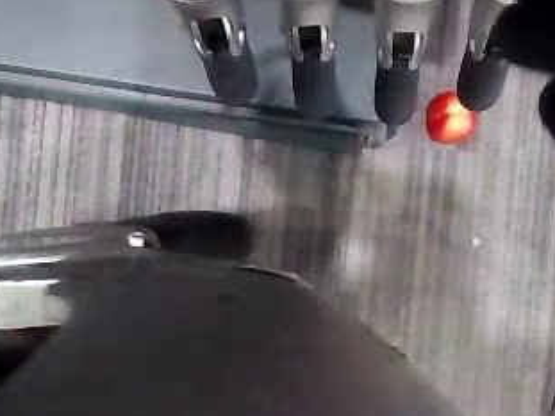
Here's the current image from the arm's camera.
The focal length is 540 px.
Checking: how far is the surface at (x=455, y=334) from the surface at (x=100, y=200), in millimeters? Approx. 434 millimeters
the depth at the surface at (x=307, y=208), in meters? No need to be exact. Approx. 0.63 meters
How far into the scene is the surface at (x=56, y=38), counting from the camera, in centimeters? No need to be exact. Approx. 52 centimeters
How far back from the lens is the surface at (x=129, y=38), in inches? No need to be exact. Approx. 21 inches
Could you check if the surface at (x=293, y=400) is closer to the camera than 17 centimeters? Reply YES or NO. YES
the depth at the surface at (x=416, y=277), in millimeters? Approx. 634 millimeters
